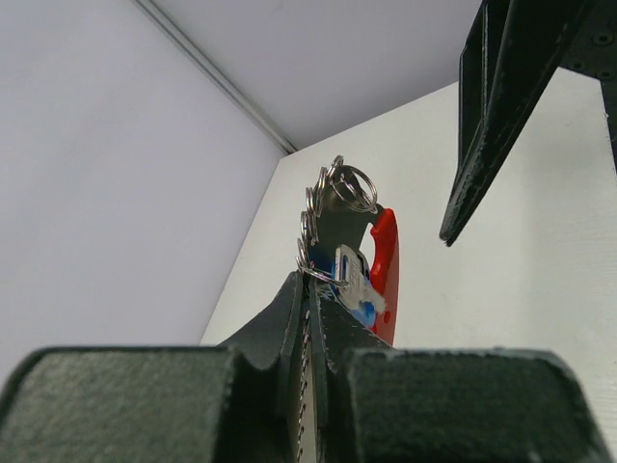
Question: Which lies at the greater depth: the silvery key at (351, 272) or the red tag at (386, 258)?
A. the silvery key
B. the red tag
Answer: B

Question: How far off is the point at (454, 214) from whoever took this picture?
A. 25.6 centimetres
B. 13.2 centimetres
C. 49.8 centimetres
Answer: B

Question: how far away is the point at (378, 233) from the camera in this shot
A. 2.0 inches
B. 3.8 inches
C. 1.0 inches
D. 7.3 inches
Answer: D

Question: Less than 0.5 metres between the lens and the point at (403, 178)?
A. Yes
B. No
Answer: B

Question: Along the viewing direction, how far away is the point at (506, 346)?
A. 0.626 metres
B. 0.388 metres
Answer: B

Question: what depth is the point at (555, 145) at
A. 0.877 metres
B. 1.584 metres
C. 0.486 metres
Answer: C

